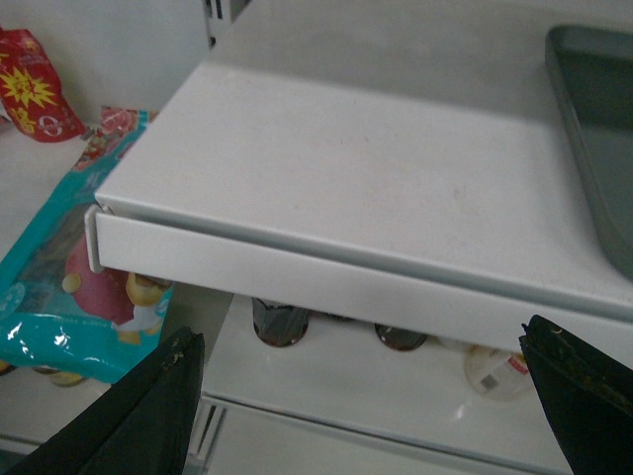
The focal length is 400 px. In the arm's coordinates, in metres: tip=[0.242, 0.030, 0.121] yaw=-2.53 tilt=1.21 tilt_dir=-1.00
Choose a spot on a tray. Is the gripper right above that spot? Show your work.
Tray: pixel (603, 143)
Going straight down, the gripper lands at: (336, 406)
Gap right in the picture: about 0.179 m
Gap up in the picture: about 0.163 m
Picture right, in the arm's axes = (cos(yaw), sin(yaw)) = (cos(-2.53), sin(-2.53)) = (-0.819, -0.574)
Picture up, in the arm's axes = (-sin(yaw), cos(yaw)) = (0.574, -0.819)
Move = gap right * picture right + gap up * picture up = 0.179 * (-0.819, -0.574) + 0.163 * (0.574, -0.819) = (-0.053, -0.236) m
Target = tip + move = (0.242, 0.030) + (-0.053, -0.236) = (0.189, -0.206) m
Length of the move = sqrt((-0.053)^2 + (-0.236)^2) = 0.242 m
Lined up (within 0.02 m)? 0.242 >= 0.02, so no
